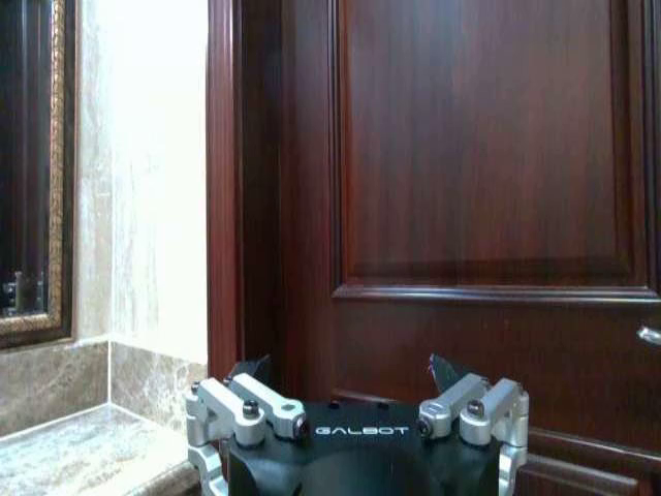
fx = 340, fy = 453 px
the surface at (x=462, y=266) camera depth = 479 mm
distance the surface at (x=349, y=272) to the dark red-brown panelled door seen at (x=485, y=156) = 251 mm
the surface at (x=473, y=128) depth estimate = 471 mm
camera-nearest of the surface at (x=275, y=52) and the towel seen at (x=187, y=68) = can't see any towel
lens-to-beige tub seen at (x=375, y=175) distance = not found
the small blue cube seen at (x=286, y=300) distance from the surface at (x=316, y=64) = no small blue cube visible
